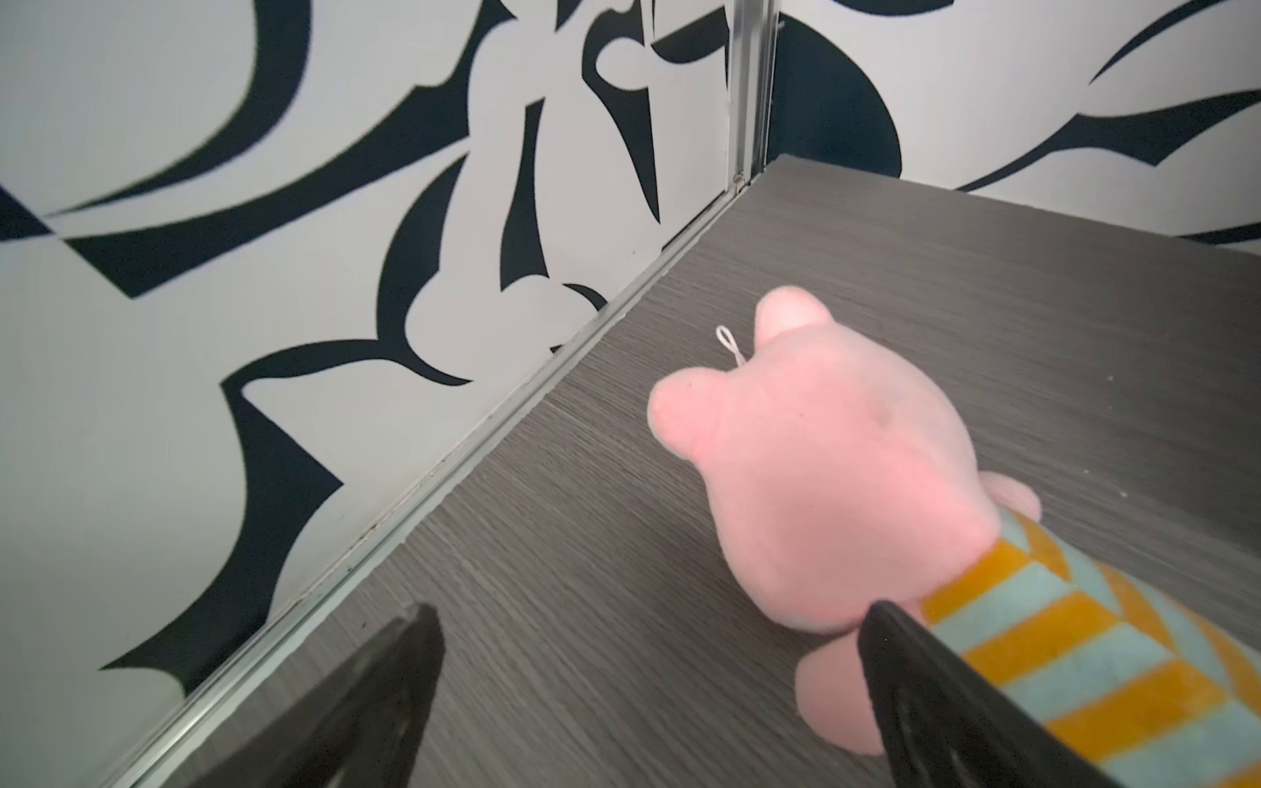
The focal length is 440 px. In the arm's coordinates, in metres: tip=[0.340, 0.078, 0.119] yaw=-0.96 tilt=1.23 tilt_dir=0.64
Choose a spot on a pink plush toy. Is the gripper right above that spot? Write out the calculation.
Pink plush toy: at (817, 477)
Going straight down, the gripper lands at: (662, 716)
Gap right in the picture ≈ 0.055 m
Gap up in the picture ≈ 0.048 m
Picture right, in the arm's axes = (cos(yaw), sin(yaw)) = (cos(-0.96), sin(-0.96)) = (0.574, -0.819)
Picture up, in the arm's axes = (-sin(yaw), cos(yaw)) = (0.819, 0.574)
Move = gap right · picture right + gap up · picture up = 0.055 · (0.574, -0.819) + 0.048 · (0.819, 0.574) = (0.071, -0.017) m
Goal = tip + move = (0.340, 0.078) + (0.071, -0.017) = (0.411, 0.061) m
Distance to move = √(0.071² + (-0.017)²) = 0.073 m
Lined up (within 0.02 m)? 0.073 ≥ 0.02, so no
